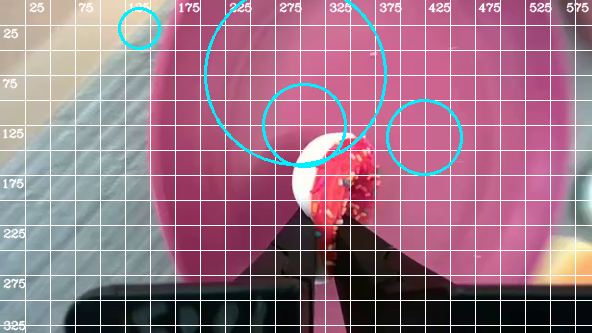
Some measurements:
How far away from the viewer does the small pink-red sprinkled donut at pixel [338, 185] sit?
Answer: It's 3.8 inches away.
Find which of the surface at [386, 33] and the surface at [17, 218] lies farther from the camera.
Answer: I think the surface at [386, 33].
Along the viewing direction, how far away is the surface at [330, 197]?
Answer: That's 3.7 inches.
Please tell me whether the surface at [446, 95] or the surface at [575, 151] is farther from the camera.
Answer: The surface at [575, 151], by depth.
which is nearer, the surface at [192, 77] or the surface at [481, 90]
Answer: Pretty sure it's the surface at [192, 77].
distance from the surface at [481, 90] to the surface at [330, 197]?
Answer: Roughly 5.0 inches in a straight line.
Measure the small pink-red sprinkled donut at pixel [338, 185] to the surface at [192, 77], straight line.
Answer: approx 2.5 inches
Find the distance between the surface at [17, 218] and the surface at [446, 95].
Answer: ~7.5 inches
